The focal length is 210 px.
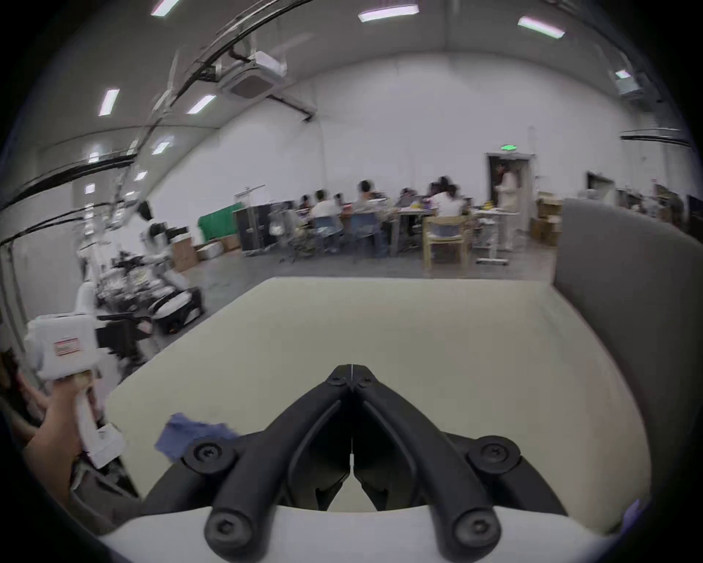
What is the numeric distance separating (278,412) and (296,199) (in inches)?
267.82

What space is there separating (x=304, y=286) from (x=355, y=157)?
532.3cm

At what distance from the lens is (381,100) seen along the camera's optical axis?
14.143 ft

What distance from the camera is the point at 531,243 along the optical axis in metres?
3.518

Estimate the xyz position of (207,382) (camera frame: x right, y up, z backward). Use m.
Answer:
(-0.524, -0.363, -0.581)

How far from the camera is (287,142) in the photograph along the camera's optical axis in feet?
18.466

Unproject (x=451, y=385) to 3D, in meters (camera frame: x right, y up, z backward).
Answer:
(0.282, -0.289, -0.497)

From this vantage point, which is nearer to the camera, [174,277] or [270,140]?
[174,277]

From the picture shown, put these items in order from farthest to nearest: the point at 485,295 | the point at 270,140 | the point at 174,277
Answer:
the point at 270,140 → the point at 174,277 → the point at 485,295

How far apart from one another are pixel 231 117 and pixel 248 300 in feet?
29.017

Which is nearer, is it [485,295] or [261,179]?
[485,295]

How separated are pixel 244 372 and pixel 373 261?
2906mm

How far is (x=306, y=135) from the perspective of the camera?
536.7cm

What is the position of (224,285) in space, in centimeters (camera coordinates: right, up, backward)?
(-225.6, -6.5, -327.4)

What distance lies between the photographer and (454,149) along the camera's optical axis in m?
4.328

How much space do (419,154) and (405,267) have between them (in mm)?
3783

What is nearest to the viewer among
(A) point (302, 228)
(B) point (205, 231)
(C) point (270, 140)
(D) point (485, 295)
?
(D) point (485, 295)

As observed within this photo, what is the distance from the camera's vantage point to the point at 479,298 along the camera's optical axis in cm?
88.7

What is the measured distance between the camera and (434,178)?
484.2 centimetres

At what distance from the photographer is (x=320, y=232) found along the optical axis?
3.560 m

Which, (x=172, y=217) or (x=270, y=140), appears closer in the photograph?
(x=270, y=140)

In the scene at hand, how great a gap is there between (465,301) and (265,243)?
5309 mm

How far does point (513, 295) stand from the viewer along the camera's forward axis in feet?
2.799
